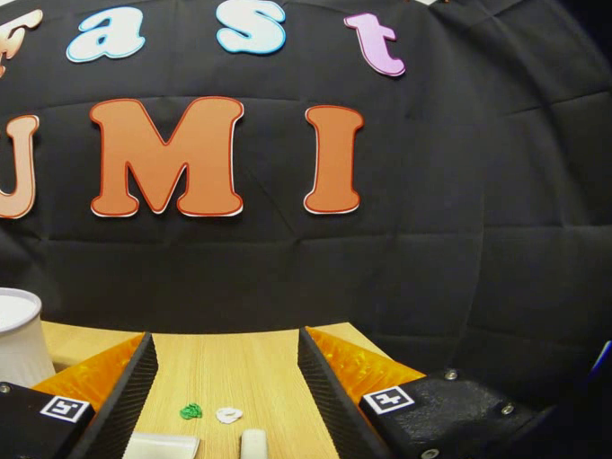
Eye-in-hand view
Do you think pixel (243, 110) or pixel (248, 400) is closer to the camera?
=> Pixel (248, 400)
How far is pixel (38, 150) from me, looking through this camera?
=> 43.4 cm
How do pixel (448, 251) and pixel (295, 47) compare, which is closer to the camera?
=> Pixel (295, 47)
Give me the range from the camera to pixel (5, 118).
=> 36.6 cm
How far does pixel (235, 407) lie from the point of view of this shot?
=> 42.1 cm
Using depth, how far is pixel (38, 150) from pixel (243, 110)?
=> 52.1 cm
